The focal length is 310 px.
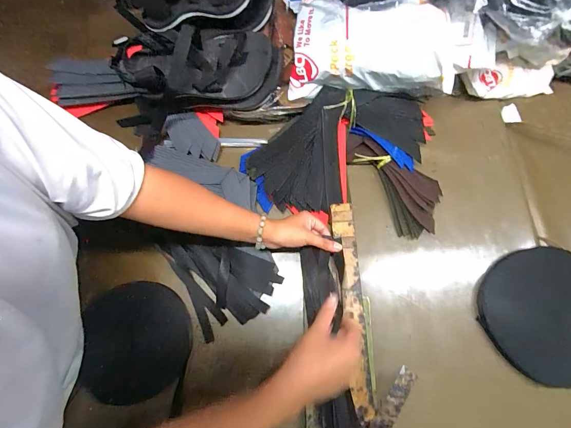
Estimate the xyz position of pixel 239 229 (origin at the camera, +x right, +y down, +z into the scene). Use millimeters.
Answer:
(-67, 23, 448)

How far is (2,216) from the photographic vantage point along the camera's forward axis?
23.2 centimetres

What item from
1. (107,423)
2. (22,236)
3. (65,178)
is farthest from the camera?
(107,423)

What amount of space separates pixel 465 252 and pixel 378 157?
23.2 centimetres

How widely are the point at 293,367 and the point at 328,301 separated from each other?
0.332 feet

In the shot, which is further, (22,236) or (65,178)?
(65,178)

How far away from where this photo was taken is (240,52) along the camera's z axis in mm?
503

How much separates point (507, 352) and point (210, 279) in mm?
501

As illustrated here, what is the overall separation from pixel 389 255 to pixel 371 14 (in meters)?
0.387

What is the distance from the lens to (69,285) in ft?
1.002

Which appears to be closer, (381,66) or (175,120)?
(381,66)

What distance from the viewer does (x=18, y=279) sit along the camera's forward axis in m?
0.241

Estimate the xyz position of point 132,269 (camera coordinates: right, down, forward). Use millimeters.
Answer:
(-264, 96, 535)

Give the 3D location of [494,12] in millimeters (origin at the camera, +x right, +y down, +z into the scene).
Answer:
(309, -299, 460)

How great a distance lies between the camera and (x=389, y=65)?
48.8 cm

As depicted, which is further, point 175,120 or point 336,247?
point 175,120

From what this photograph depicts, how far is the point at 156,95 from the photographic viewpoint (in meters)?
0.531

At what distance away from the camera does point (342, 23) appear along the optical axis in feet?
1.570

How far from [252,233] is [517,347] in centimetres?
45.8

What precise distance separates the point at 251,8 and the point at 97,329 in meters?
0.601

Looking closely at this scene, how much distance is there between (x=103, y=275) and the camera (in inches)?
20.63

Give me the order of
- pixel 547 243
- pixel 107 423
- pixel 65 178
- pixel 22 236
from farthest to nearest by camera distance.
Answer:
pixel 547 243 > pixel 107 423 > pixel 65 178 > pixel 22 236

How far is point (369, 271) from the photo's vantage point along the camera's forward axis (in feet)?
1.795
